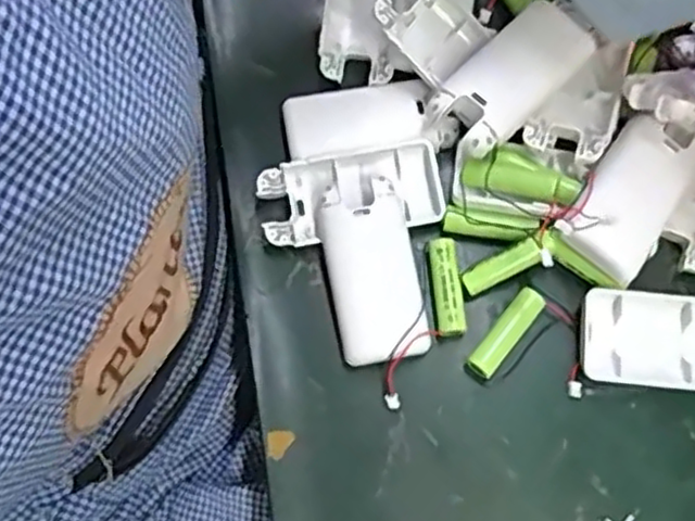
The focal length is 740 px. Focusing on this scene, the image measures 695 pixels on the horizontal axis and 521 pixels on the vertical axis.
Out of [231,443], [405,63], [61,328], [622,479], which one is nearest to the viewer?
[61,328]

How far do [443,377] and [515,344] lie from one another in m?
0.039

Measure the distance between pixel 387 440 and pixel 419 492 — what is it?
2.9 centimetres

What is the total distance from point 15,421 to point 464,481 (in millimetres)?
206

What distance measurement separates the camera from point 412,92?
409 mm

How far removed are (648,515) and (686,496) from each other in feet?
0.069

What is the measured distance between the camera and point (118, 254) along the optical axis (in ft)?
0.912

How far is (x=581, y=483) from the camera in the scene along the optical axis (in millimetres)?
357

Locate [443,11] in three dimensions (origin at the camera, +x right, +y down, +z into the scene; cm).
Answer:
(5.2, -13.5, 40.1)

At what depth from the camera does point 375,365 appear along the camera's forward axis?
0.378 meters

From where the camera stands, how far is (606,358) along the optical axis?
0.368 meters

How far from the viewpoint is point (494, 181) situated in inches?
15.18

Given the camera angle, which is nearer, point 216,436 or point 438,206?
point 438,206

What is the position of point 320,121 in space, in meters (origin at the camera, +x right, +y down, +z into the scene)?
(-0.015, -0.077, 0.409)

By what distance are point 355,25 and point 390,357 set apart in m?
0.196

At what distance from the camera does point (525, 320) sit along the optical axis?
36.8 cm

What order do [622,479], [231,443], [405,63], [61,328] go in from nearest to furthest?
1. [61,328]
2. [622,479]
3. [405,63]
4. [231,443]

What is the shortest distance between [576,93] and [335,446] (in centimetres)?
22.8

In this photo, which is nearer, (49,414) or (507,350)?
(49,414)

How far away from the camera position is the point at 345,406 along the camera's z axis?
1.215ft

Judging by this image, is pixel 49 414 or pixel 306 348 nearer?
pixel 49 414

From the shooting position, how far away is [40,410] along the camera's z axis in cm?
27.5

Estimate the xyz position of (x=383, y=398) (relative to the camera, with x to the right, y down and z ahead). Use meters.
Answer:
(0.018, 0.069, 0.369)
